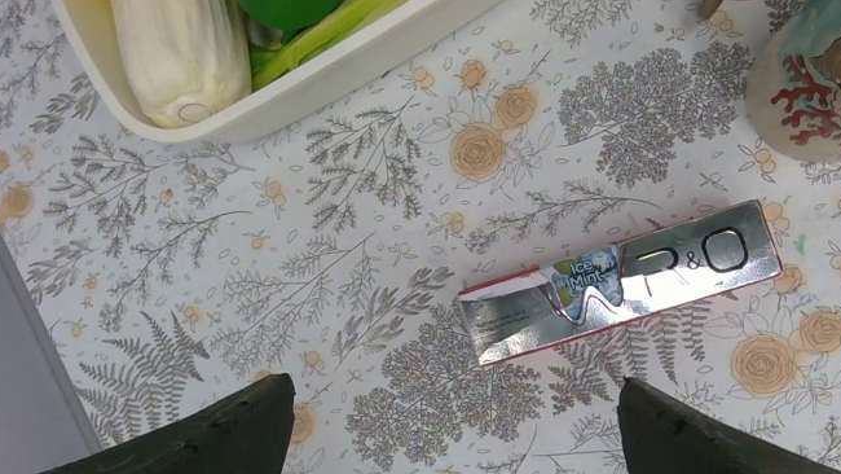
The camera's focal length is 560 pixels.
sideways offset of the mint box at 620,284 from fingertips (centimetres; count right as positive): +9.8
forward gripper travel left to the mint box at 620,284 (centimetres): 14.7
